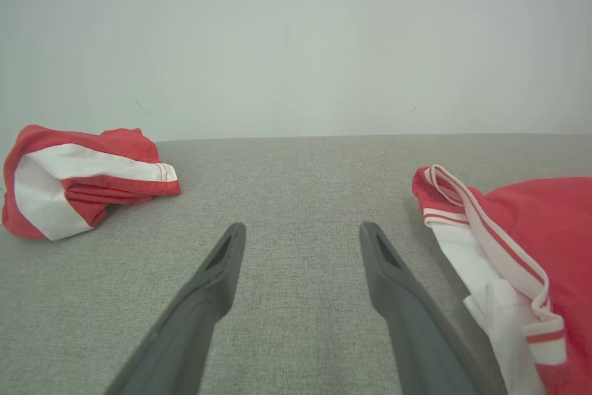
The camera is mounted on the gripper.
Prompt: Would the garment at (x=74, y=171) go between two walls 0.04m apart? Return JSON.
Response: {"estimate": false}

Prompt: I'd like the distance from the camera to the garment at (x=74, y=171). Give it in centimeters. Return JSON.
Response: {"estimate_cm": 24.2}

